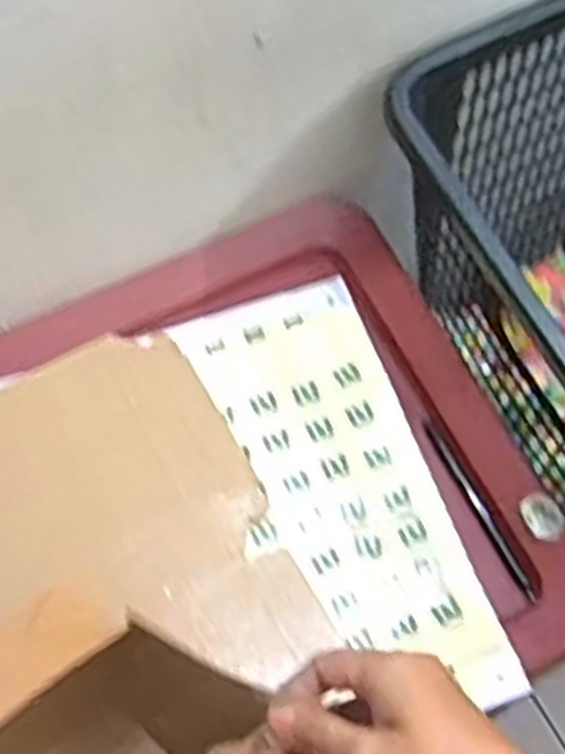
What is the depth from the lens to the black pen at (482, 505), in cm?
72.5
